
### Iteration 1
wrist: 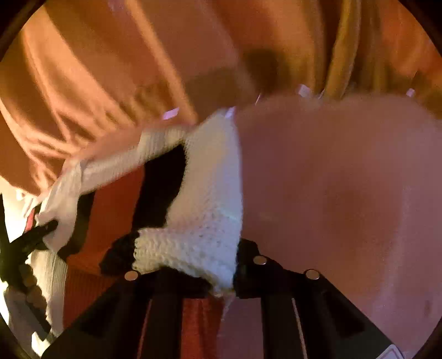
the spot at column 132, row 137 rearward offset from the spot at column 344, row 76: 10 cm
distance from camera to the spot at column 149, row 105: 27 cm

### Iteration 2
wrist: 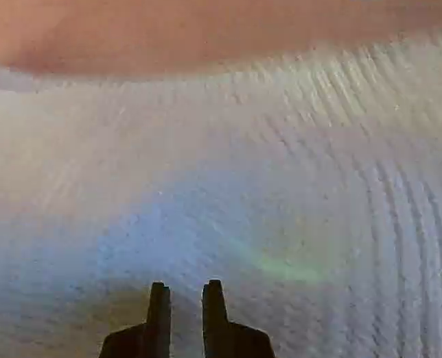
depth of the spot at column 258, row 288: 13 cm
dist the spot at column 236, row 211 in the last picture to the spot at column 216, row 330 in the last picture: 6 cm
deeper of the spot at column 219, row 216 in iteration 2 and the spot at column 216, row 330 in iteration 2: The spot at column 219, row 216 in iteration 2
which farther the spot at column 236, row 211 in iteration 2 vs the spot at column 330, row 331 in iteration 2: The spot at column 236, row 211 in iteration 2
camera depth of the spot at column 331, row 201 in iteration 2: 15 cm
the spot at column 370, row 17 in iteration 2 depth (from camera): 23 cm
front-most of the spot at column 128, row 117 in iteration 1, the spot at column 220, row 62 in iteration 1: The spot at column 220, row 62 in iteration 1
